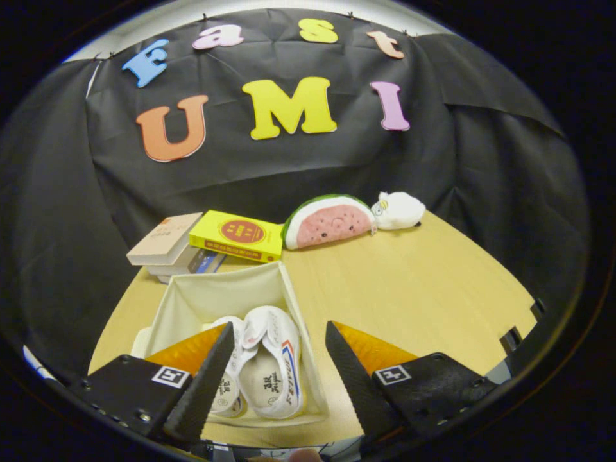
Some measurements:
**Question:** Hey, which is nearer the camera, the yellow book at (x=237, y=236) or pixel (x=120, y=260)?
**Answer:** the yellow book at (x=237, y=236)

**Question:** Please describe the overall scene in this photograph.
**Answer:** A light wooden table stands before a black cloth backdrop decorated with colourful letters. On the table are several items, including soft toys, a stack of book-like objects and an open container holding footwear. The two jaws of a gripper extend into the view from the bottom.

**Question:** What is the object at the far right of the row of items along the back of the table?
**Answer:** It is a small white plush toy resembling an animal.

**Question:** Is pixel (x=291, y=256) less than 1500 millimeters away from where the picture was taken? Answer yes or no.
**Answer:** yes

**Question:** Estimate the depth separation of the white plush at (x=399, y=210) relative to the box at (x=176, y=301). Answer in millimetres.
**Answer:** 349 millimeters

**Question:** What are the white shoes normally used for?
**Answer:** They are normally worn on the feet to protect them while walking or exercising.

**Question:** What distance is pixel (x=429, y=290) from the camera at? Answer in millimetres.
**Answer:** 402 millimeters

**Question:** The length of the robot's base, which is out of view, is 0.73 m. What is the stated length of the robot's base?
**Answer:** 0.73 m

